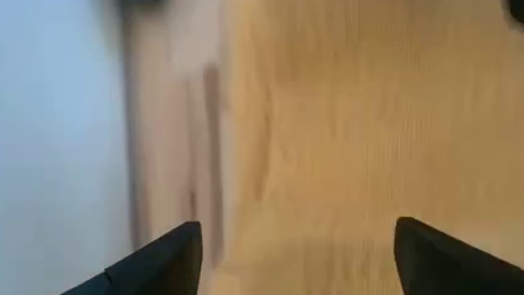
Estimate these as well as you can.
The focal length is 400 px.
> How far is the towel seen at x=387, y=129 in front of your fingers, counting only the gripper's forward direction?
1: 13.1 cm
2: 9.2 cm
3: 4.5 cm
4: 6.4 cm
4
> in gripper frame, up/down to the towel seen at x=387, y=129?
up by 1.5 cm
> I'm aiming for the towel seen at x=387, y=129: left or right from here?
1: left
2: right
2
